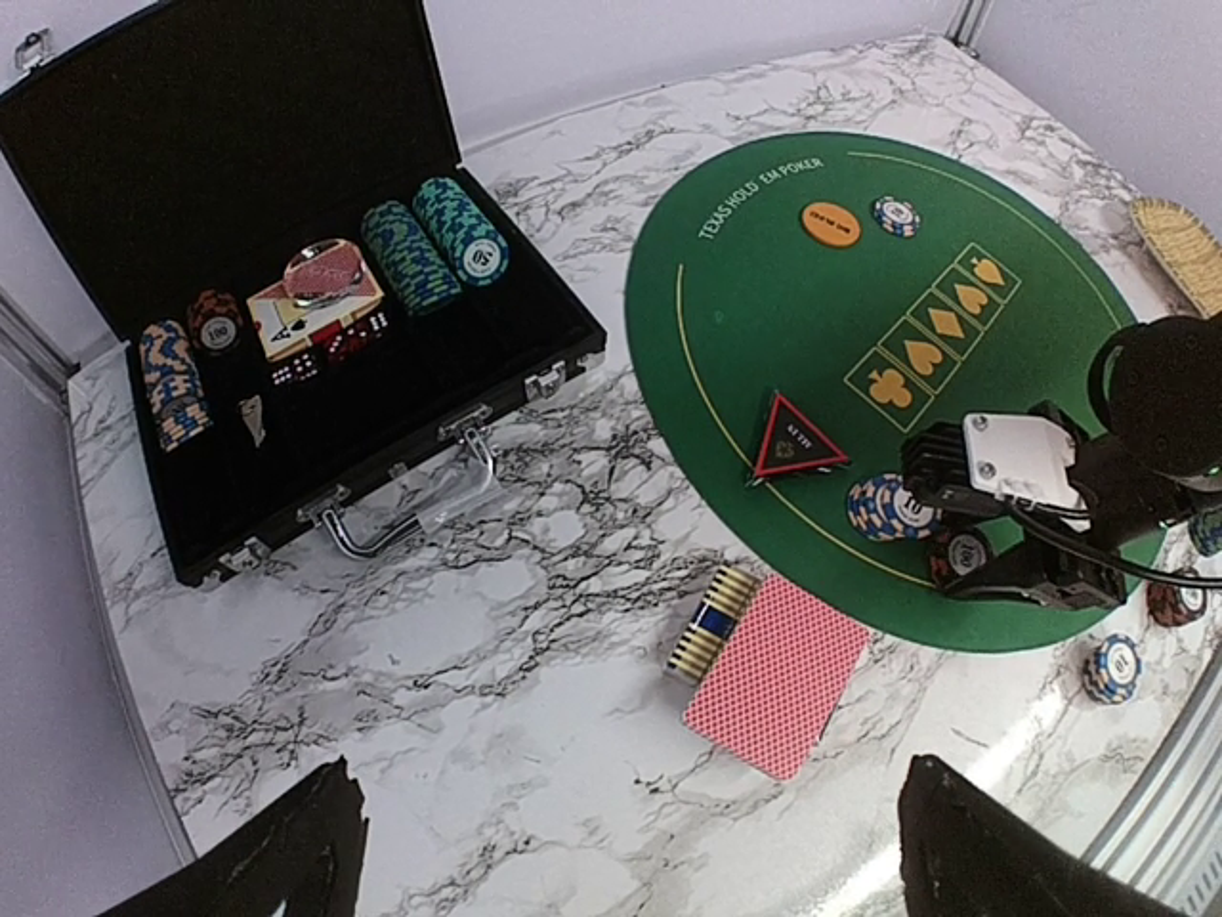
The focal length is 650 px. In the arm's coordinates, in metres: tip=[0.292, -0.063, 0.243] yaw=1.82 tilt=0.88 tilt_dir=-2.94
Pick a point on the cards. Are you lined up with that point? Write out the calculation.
Cards: pixel (774, 673)
Going straight down, the gripper lands at: (607, 775)
Error right in the image ≈ 0.080 m
Error up in the image ≈ 0.047 m
Image right, in the arm's axes = (cos(yaw), sin(yaw)) = (cos(1.82), sin(1.82)) = (-0.247, 0.969)
Image up, in the arm's axes = (-sin(yaw), cos(yaw)) = (-0.969, -0.247)
Move = error right × image right + error up × image up = 0.080 × (-0.247, 0.969) + 0.047 × (-0.969, -0.247) = (-0.065, 0.066) m
Goal = tip + move = (0.292, -0.063) + (-0.065, 0.066) = (0.227, 0.003) m
Distance to move = √((-0.065)² + 0.066²) = 0.093 m
Lined up (within 0.02 m)? 0.093 ≥ 0.02, so no
